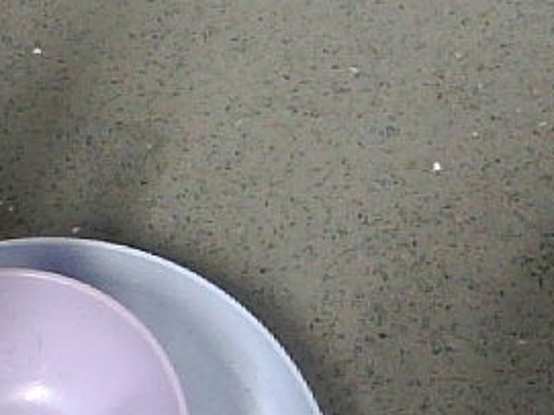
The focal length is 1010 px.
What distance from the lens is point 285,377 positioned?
38.2 cm

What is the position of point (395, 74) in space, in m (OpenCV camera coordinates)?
(0.057, -0.064, 0.492)

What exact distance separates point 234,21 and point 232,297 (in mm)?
151

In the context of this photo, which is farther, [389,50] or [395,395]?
[389,50]

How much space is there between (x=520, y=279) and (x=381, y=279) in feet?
0.20

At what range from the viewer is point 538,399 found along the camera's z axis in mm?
414

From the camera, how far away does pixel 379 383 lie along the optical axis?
1.354 feet

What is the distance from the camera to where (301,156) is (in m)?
0.47

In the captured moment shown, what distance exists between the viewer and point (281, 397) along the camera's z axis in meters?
0.38

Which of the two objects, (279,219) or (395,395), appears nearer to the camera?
(395,395)

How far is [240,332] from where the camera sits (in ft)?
1.28

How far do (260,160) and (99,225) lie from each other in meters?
0.08

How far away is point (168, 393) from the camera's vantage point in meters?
0.35

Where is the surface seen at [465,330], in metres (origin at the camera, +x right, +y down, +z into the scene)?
(0.079, 0.052, 0.427)

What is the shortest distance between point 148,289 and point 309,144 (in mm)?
114

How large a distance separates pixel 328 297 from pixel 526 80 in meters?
0.15

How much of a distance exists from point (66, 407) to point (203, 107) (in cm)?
16.1

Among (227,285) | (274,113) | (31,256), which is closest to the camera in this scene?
(31,256)

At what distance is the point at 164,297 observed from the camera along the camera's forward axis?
398 mm

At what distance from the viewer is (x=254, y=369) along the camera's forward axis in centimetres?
38.7

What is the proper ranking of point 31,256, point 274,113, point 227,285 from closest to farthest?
point 31,256 → point 227,285 → point 274,113

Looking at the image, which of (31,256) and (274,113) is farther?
(274,113)

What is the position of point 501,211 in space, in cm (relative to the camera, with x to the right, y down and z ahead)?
(10.1, 0.2, 45.7)
